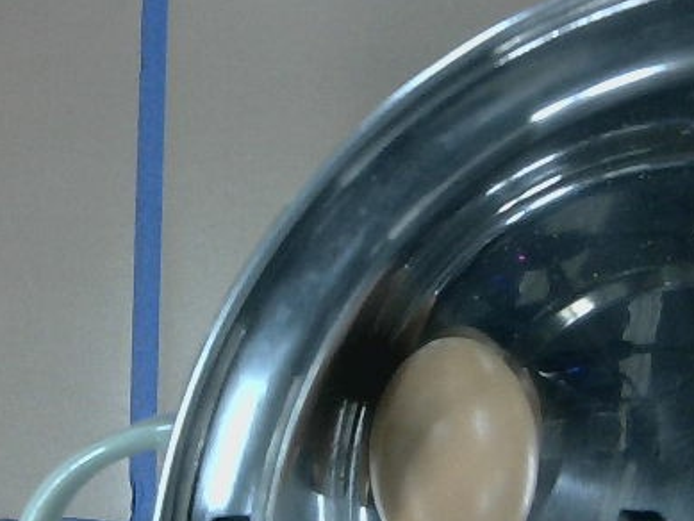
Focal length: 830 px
Input: Depth-wise, the surface at (x=236, y=430) or the surface at (x=357, y=430): which comes first?
Output: surface at (x=236, y=430)
